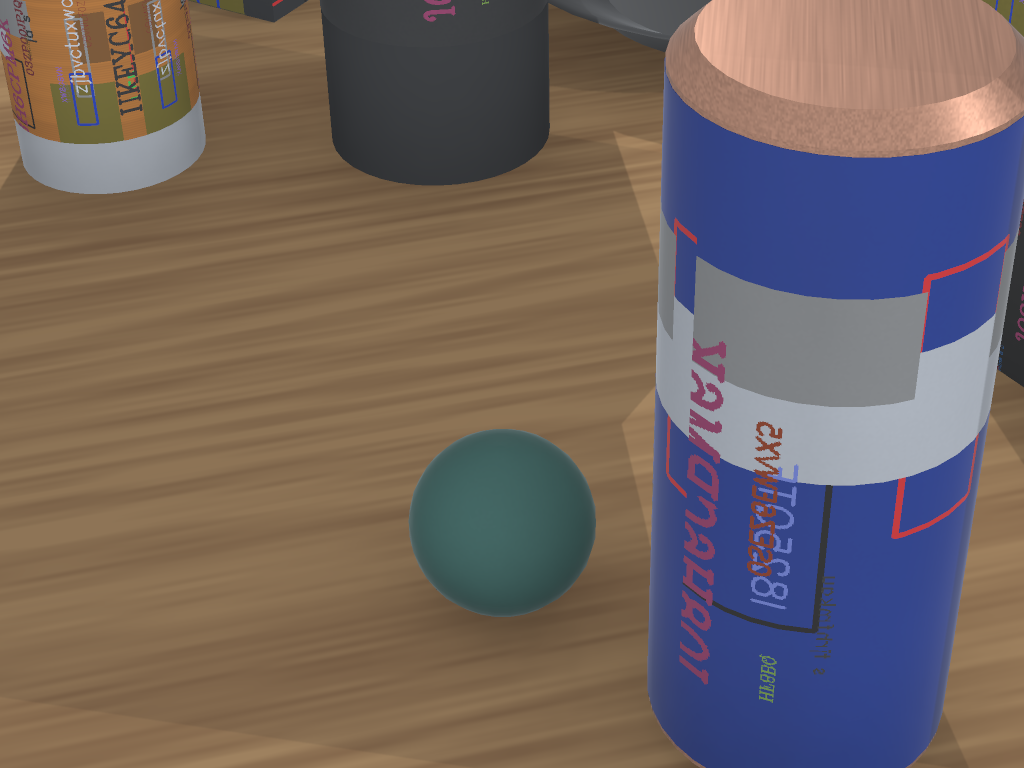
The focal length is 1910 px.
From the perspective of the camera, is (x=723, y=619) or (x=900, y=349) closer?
(x=900, y=349)

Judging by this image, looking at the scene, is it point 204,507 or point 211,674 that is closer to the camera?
point 211,674

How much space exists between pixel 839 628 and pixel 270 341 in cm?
18.7

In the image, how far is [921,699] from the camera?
1.056 feet

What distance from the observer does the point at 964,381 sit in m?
0.28

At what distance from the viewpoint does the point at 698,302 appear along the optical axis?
28.0 cm

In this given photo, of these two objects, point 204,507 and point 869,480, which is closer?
point 869,480

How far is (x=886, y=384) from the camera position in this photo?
275mm

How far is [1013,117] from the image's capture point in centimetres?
25.8

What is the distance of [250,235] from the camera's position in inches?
19.10

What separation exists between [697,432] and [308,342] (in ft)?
0.56

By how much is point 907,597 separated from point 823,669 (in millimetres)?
18

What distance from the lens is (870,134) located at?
0.827 ft

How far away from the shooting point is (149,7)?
481mm

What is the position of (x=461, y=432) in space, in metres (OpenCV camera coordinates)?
(-0.011, 0.011, 0.417)

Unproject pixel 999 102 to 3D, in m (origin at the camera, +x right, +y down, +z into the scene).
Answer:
(0.066, -0.038, 0.258)

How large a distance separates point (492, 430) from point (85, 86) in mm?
181
